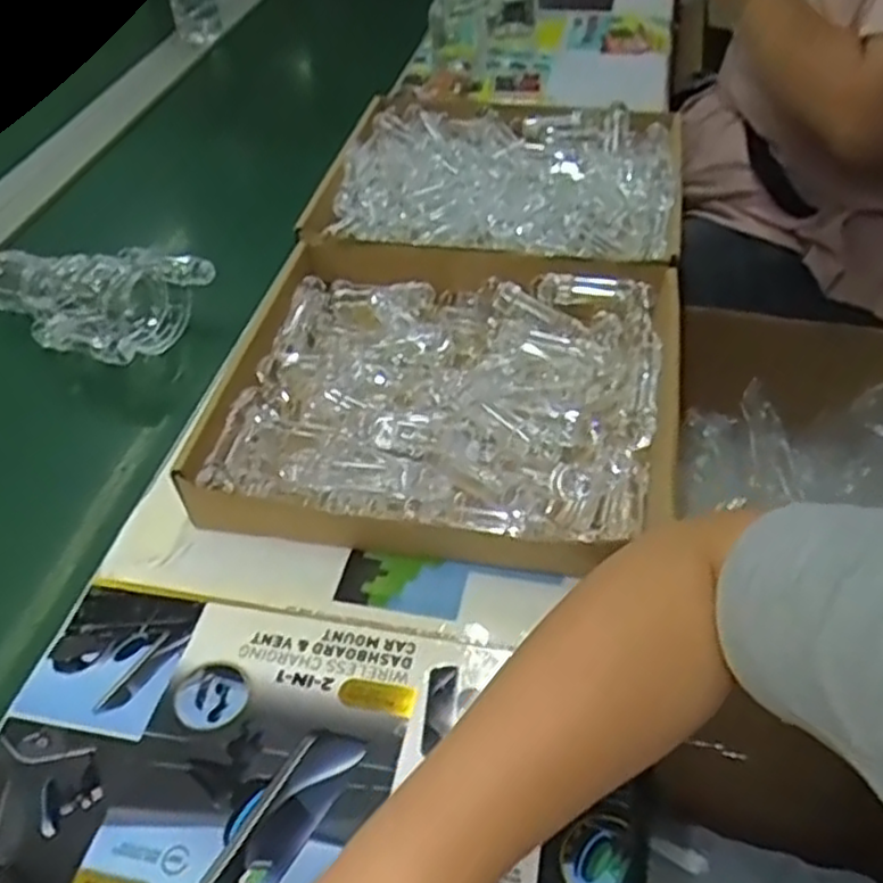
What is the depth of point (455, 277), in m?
0.556
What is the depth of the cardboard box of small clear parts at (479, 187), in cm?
75.8
